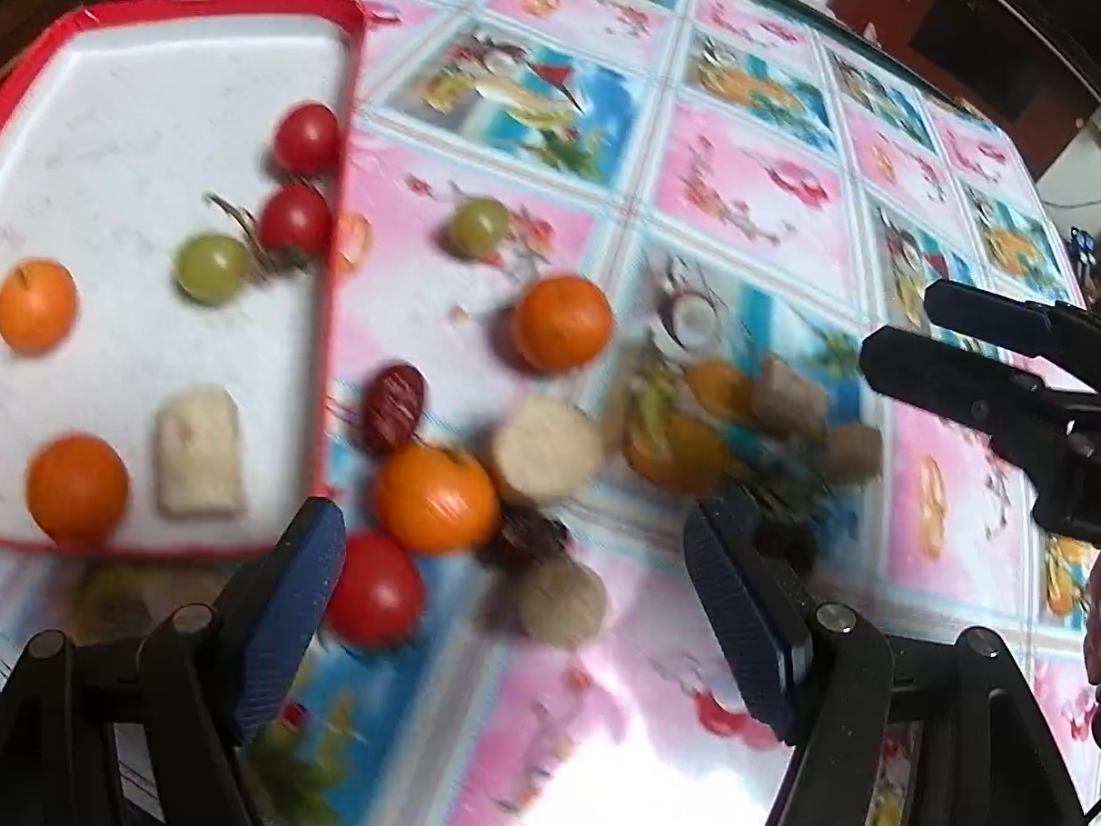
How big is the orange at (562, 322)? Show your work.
Actual size ≈ 3.5 cm
Endpoints: (512, 341), (609, 305)
Apparent size = sqrt((609 - 512)^2 + (341 - 305)^2) = 103 px
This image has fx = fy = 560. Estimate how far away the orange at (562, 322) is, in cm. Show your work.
Depth = focal length * actual size / apparent size = 560 * 3.5 / 103 = 19.0 cm
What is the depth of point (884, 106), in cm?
42.5
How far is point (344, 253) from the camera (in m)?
0.213
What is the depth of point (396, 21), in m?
0.304
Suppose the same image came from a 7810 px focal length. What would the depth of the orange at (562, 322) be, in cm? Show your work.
Depth = focal length * actual size / apparent size = 7810 * 3.5 / 103 = 265.4 cm
